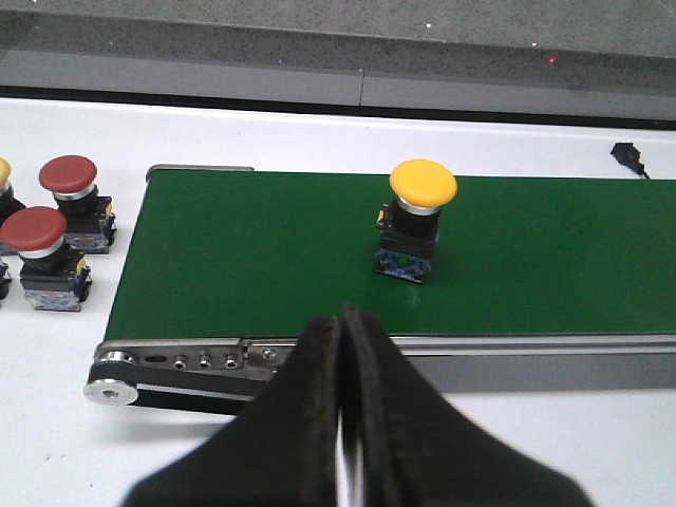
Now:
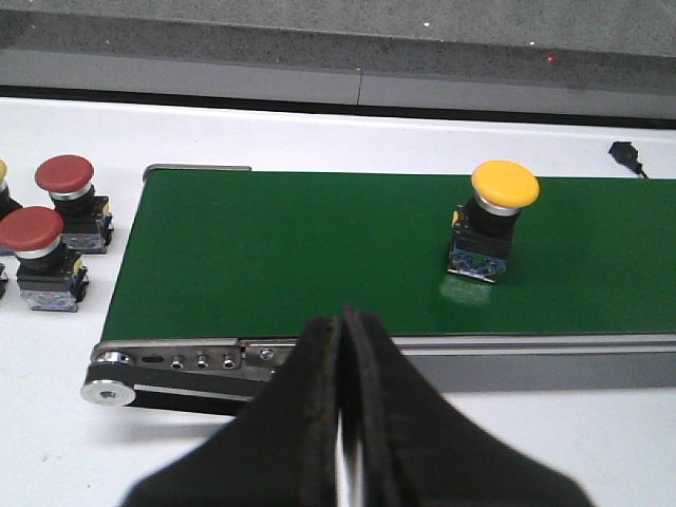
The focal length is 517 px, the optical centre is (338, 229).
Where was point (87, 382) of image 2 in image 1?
[90, 382]
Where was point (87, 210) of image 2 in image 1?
[90, 210]
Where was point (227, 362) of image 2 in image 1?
[229, 362]
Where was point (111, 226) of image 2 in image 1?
[114, 226]
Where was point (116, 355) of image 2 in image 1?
[119, 354]
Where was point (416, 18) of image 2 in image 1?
[418, 19]
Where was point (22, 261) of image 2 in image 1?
[26, 261]
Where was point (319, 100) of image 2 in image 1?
[321, 101]
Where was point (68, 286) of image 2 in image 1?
[71, 286]
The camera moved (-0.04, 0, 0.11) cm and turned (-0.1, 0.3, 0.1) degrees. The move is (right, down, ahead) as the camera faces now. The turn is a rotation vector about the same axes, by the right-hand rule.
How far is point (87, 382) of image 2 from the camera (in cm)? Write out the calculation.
Same point in image 1: (90, 382)
Lens distortion: small
With the camera's turn undone = (90, 382) rotated by (0.1, -0.3, -0.1) degrees = (87, 382)
Shift in x = 87 - 87 = 0 px, too small to triangulate
Estimated depth ≈ 27.1 cm
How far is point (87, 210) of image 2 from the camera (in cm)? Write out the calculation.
Same point in image 1: (90, 210)
Lens distortion: small
With the camera's turn undone = (90, 210) rotated by (0.1, -0.3, -0.1) degrees = (87, 209)
Shift in y = 209 - 210 = -1 px, too small to triangulate
Estimated depth ≈ 39.1 cm
